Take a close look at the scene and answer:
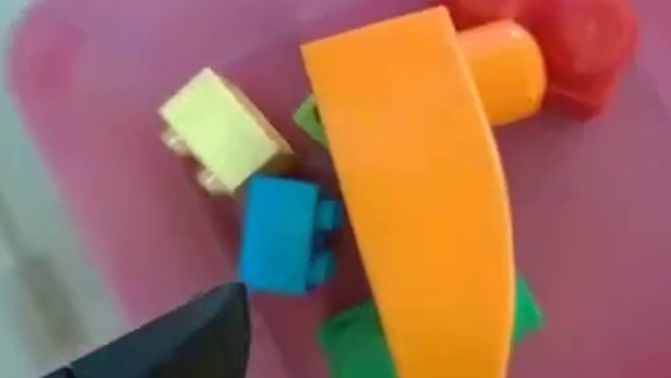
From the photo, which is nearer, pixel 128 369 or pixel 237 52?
pixel 128 369

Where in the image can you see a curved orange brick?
[422,211]

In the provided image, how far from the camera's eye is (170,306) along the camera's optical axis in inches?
8.72

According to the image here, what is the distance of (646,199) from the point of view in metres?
0.20

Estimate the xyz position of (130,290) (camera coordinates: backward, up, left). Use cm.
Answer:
(-22.4, -3.4, 6.7)

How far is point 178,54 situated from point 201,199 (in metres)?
0.05

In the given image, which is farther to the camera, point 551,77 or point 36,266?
point 36,266

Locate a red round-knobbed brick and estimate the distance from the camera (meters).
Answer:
(551, 24), 0.177 meters

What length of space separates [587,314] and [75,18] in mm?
199

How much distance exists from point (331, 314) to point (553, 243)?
78 mm

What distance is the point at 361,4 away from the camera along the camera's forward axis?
218 mm

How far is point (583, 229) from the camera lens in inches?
8.09

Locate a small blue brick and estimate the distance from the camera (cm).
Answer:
(278, 231), 18.4 cm

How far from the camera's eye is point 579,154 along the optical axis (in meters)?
0.21

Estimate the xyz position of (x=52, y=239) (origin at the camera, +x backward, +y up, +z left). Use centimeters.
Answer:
(-22.8, -1.7, 9.4)

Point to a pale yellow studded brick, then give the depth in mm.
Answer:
[221, 130], 188 mm

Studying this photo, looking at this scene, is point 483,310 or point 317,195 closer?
point 483,310

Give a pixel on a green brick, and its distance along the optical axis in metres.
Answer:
(359, 355), 0.176 metres

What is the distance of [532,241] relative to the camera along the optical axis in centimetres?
20.7

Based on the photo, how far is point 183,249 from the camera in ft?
0.73

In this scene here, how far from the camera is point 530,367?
20.5cm
